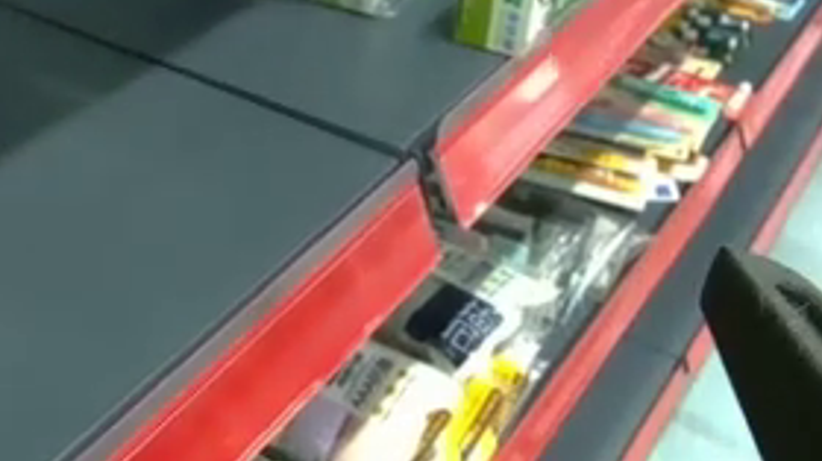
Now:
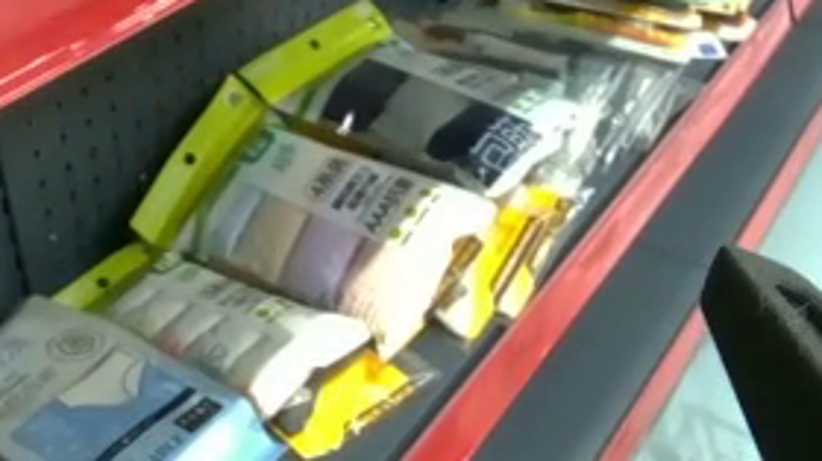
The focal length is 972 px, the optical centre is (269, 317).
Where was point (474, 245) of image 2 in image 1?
[444, 415]
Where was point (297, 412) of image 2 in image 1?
out of view
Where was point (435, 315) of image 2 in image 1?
out of view
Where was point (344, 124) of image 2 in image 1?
hidden
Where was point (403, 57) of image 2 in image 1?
hidden
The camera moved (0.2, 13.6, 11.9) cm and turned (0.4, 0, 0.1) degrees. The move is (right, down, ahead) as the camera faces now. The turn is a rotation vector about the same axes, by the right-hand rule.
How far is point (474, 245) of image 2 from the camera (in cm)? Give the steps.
Match in image 1: (444, 415)
Lens distortion: small
Corrected for the turn = (444, 415) rotated by (-0.4, 0, -0.1) degrees = (444, 422)
Disparity in y = 422 - 245 = 177 px
Pixels from centre = 422 - 317 = 105 px
Depth = (focal length · move down - pixels from centre · move ahead) / disparity = (972 · 13.6 - 105 · 11.9) / 177 = (13219.2 - 1249.5) / 177 = 11969.7 / 177 = 67.6 cm
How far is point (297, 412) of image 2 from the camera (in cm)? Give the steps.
Match in image 1: out of view, so can't triangulate
Depth by eye ≈ 61.4 cm
